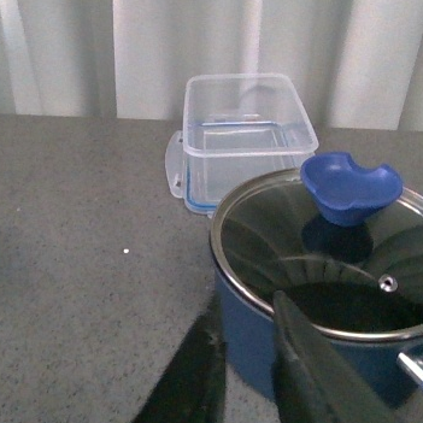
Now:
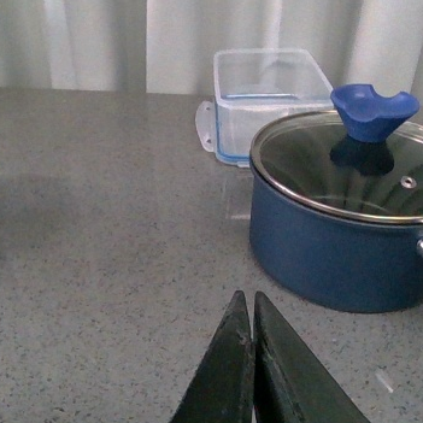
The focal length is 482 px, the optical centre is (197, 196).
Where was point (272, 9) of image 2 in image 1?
[250, 30]
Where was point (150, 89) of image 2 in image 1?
[120, 114]
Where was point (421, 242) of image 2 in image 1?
[401, 355]
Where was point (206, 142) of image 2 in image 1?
[175, 186]
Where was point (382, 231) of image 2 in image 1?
[356, 347]
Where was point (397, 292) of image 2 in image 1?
hidden
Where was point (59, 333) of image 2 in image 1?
out of view
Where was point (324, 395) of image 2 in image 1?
on the gripper
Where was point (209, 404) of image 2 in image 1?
on the gripper
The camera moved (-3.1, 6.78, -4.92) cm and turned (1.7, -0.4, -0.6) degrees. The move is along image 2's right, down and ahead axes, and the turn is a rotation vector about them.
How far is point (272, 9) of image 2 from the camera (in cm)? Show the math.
Match in image 1: (250, 30)
Lens distortion: small
Corrected for the turn = (250, 30) rotated by (-1.7, 0.4, 0.6) degrees = (255, 46)
Disparity in y = 46 - 9 = 37 px
Pixels from centre = 46 - 196 = -150 px
Depth = (focal length * move down - pixels from centre * move ahead) / disparity = (482 * 6.78 - (-150) * (-4.92)) / 37 = (3267.96 - 738) / 37 = 2529.96 / 37 = 68.4 cm
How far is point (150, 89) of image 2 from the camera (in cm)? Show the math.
Match in image 1: (120, 114)
Lens distortion: small
Corrected for the turn = (120, 114) rotated by (-1.7, 0.4, 0.6) degrees = (125, 128)
Disparity in y = 128 - 89 = 39 px
Pixels from centre = 128 - 196 = -68 px
Depth = (focal length * move down - pixels from centre * move ahead) / disparity = (482 * 6.78 - (-68) * (-4.92)) / 39 = (3267.96 - 334.56) / 39 = 2933.4 / 39 = 75.2 cm
